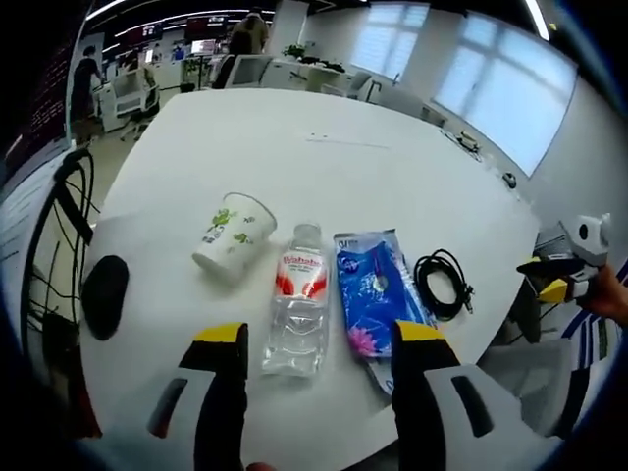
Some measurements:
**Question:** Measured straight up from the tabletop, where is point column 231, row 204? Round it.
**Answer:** Its height is 6cm.

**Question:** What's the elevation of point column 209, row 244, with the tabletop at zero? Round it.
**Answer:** Its height is 5cm.

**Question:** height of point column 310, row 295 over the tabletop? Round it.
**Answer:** It's 5cm up.

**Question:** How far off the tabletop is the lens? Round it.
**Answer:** The camera is at 21cm.

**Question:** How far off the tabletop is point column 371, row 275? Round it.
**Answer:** It's 3cm up.

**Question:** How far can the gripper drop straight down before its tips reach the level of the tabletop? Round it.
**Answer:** I'd estimate 9cm.

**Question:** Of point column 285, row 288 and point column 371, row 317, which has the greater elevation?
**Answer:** Point column 285, row 288 is higher.

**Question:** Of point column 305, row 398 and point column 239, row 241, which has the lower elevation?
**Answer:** Point column 305, row 398 is lower.

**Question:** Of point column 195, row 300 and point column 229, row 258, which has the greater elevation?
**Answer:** Point column 229, row 258 is higher.

